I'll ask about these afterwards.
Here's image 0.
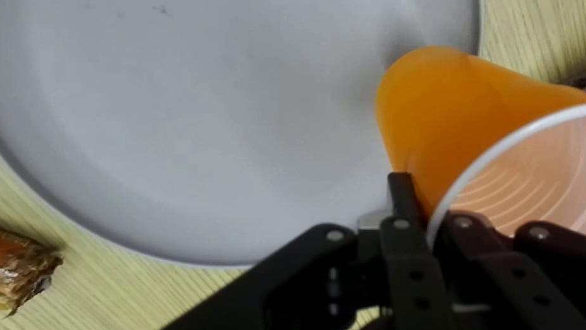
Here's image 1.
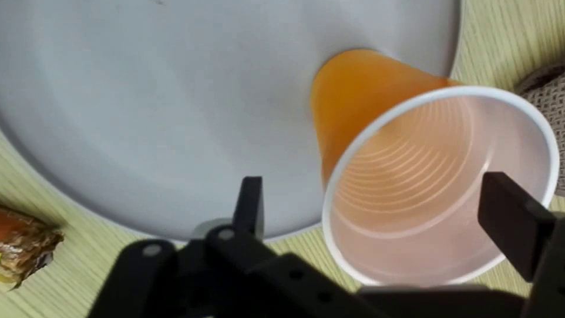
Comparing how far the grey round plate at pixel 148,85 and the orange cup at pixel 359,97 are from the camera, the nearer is the orange cup.
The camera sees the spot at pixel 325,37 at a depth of 25 centimeters.
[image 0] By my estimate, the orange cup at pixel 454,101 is 15 centimeters from the camera.
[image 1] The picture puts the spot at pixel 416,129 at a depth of 23 centimeters.
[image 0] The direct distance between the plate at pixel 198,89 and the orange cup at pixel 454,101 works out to 15 centimeters.
